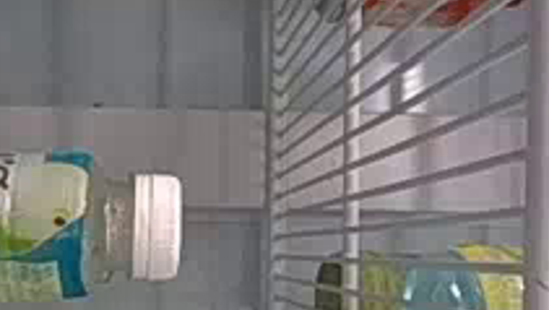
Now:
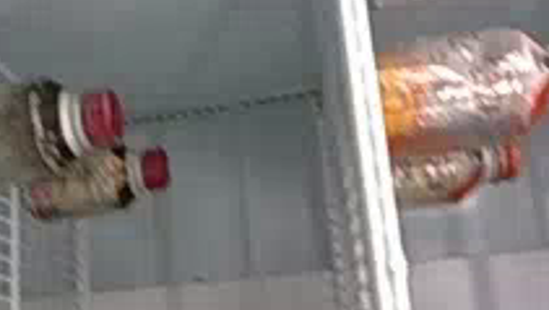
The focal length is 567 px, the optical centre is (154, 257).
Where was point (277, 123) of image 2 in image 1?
out of view
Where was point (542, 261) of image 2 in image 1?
[487, 130]
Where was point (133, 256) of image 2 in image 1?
[13, 64]
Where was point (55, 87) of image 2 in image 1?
out of view
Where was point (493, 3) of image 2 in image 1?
out of view
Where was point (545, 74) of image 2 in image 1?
out of view
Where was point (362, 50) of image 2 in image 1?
out of view
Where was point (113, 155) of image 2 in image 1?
out of view
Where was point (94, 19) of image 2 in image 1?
out of view
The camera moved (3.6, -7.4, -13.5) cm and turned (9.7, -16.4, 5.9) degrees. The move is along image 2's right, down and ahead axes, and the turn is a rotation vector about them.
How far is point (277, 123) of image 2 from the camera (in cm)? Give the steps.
In image 1: out of view, so can't triangulate
Depth ≈ 62.9 cm
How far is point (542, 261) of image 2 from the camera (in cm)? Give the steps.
In image 1: (487, 130)
Lens distortion: small
Corrected for the turn = (487, 130) rotated by (-9.7, 16.4, -5.9) degrees = (725, 160)
Parallax in x = 725 - 542 = 183 px
Pixels from centre = 725 - 154 = 571 px
Depth = (focal length × move right - pixels from centre × move ahead) / parallax = (567 × 3.6 - 571 × (-13.5)) / 183 = (2041.2 - (-7708.5)) / 183 = 9749.7 / 183 = 53.3 cm
